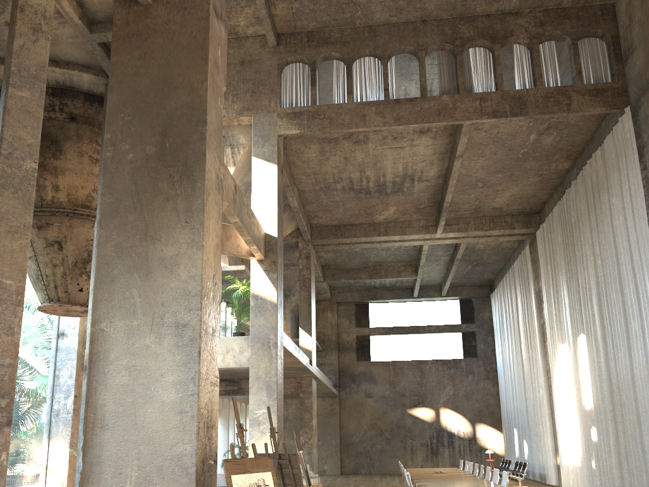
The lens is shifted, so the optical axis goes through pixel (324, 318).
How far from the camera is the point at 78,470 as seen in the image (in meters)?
6.28

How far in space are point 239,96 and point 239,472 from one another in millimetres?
10992

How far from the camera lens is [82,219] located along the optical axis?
7918 mm

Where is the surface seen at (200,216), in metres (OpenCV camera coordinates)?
(-1.21, -1.00, 5.45)

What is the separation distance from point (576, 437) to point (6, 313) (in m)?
15.7

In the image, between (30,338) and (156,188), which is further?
(30,338)

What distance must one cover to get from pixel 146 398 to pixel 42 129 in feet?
15.1

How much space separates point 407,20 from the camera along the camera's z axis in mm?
13468

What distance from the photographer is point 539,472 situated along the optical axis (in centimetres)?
2017

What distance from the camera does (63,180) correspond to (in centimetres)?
771

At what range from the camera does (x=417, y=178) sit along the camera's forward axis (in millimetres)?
16809

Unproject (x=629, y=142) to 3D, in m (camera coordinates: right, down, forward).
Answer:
(6.68, -3.87, 12.21)

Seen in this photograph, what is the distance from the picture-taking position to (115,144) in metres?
5.72

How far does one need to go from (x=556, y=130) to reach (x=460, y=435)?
1689 centimetres

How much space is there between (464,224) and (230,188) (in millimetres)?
12082

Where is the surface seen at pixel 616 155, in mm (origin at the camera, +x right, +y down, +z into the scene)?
(6730, -3753, 12815)

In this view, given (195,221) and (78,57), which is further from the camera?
(78,57)

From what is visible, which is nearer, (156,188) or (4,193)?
(4,193)

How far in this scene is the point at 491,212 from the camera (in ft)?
63.7

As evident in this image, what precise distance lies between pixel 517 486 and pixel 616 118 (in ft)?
38.8

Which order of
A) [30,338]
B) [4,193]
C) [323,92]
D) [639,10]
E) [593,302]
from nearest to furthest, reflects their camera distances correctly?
[4,193]
[639,10]
[593,302]
[323,92]
[30,338]

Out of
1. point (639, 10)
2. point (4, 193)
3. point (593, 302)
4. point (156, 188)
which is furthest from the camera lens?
point (593, 302)

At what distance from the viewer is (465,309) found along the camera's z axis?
28.7 metres
